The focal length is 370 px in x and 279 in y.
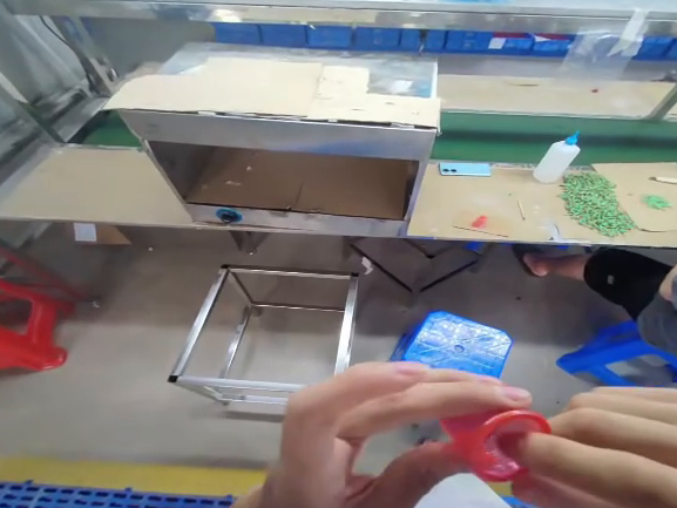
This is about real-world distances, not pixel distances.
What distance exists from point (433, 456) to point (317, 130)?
0.717 meters

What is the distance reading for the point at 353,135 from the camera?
2.353 ft

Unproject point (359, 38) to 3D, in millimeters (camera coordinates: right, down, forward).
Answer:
(204, -2470, 3491)

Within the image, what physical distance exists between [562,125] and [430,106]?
1069mm

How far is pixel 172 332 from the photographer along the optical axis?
63.12 inches

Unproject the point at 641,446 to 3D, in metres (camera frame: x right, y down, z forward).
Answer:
(0.110, 0.092, 0.117)

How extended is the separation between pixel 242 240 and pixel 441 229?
1094 millimetres

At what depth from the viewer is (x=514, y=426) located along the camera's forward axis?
12.9cm

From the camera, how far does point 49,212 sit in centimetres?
121.2

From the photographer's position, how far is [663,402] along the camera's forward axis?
13.6cm

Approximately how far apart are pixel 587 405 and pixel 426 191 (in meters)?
1.053

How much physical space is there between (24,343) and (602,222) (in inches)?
85.92

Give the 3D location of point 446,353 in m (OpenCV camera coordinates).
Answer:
(0.315, 0.379, 1.003)

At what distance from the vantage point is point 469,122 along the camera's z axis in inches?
57.65

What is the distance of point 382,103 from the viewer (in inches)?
29.23

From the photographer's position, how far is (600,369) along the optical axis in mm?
1271

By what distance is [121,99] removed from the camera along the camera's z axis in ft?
2.517
